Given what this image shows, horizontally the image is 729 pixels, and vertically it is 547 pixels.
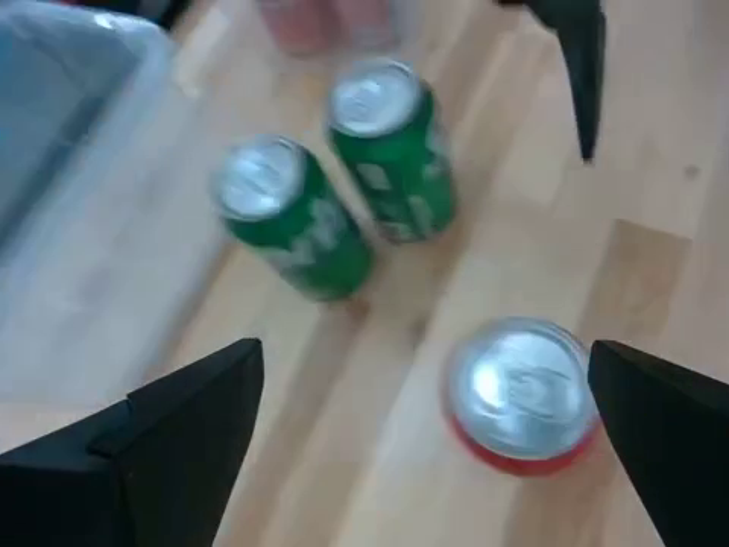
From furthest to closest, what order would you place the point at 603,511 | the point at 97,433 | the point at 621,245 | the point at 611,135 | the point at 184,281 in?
the point at 184,281, the point at 611,135, the point at 621,245, the point at 603,511, the point at 97,433

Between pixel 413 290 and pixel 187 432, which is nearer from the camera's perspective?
pixel 187 432

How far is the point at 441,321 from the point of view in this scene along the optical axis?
333 mm

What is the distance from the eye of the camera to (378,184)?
292 mm

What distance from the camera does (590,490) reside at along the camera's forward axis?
27.2cm

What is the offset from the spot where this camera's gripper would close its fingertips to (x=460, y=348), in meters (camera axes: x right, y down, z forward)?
(0.050, 0.029, 0.214)

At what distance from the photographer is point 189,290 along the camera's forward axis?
1.325 ft

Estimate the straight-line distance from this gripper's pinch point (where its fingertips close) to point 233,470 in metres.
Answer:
0.045

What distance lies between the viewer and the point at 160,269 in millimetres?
420

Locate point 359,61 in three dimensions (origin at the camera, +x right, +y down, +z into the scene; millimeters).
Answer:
(-5, -190, 441)

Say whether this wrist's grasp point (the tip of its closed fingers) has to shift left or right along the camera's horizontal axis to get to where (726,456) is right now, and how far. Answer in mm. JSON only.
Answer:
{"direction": "right", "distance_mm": 37}

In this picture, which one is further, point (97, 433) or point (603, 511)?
point (603, 511)

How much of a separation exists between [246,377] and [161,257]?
362 mm

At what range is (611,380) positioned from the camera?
95mm

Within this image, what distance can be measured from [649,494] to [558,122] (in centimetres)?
33.0

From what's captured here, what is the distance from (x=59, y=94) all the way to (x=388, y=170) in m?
0.349

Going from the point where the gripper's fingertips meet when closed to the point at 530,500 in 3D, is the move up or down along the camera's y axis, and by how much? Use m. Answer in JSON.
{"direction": "down", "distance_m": 0.111}

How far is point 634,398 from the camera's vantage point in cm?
8.7

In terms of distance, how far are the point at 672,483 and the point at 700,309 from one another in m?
0.260

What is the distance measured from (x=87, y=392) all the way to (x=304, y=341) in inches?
7.42

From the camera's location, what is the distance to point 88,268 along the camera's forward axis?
0.444 metres

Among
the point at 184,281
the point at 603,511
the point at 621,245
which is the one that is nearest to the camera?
the point at 603,511

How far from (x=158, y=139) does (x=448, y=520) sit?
0.418 m

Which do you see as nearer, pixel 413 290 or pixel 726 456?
pixel 726 456

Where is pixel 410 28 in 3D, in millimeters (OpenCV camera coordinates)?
(42, -220, 439)

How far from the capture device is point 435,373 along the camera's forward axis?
12.67 inches

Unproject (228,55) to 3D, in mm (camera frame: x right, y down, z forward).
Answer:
(-135, -217, 494)
